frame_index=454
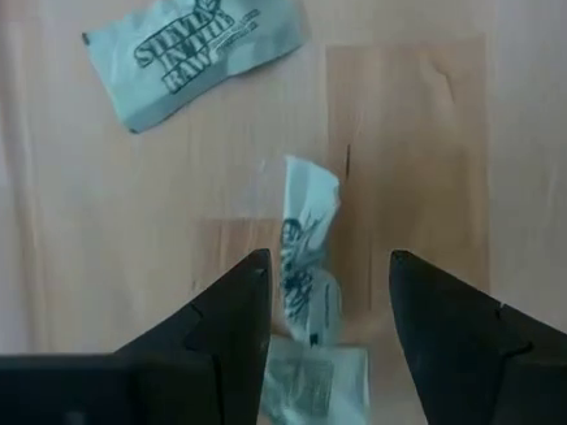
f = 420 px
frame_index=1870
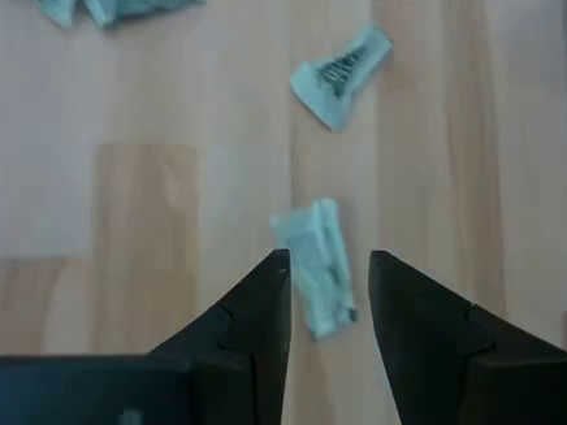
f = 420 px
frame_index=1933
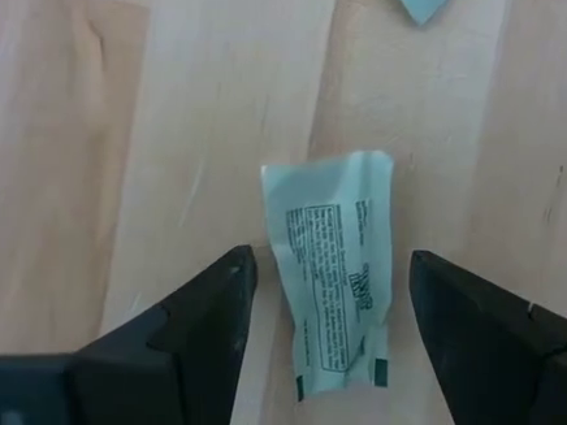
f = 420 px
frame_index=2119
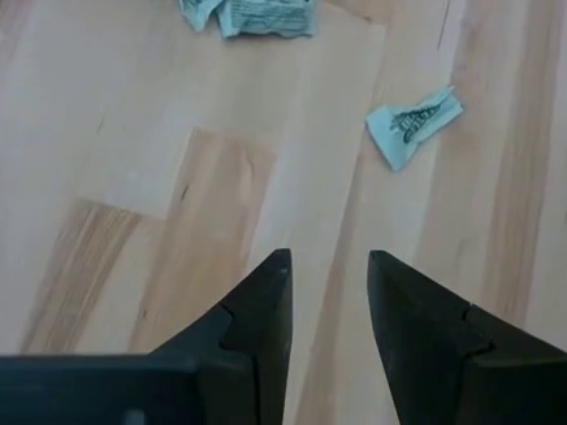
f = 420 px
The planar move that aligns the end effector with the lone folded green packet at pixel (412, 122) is 56 mm to the right and 13 mm up.
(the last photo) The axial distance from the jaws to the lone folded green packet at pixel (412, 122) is 139 mm.
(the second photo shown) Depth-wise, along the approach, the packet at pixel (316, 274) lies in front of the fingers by 77 mm.
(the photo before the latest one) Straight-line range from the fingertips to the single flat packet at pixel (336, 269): 16 mm.
